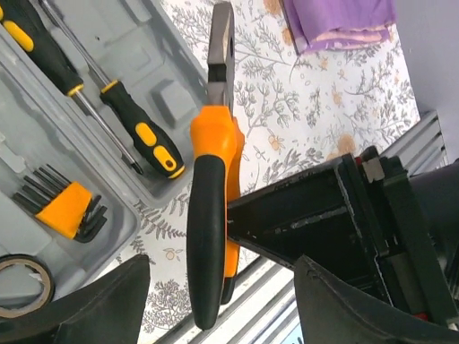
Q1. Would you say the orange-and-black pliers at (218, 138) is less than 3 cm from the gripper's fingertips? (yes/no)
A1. no

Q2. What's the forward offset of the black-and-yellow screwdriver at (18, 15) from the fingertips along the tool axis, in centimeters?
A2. around 15.3 cm

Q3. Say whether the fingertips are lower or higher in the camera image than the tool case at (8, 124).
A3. lower

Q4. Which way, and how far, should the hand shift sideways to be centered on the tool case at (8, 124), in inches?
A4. left: 5.5 in

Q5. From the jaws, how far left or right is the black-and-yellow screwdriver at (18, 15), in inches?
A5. left: 5.0 in

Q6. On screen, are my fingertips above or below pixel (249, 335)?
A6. above

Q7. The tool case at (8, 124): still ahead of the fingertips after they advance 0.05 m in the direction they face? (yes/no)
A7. yes

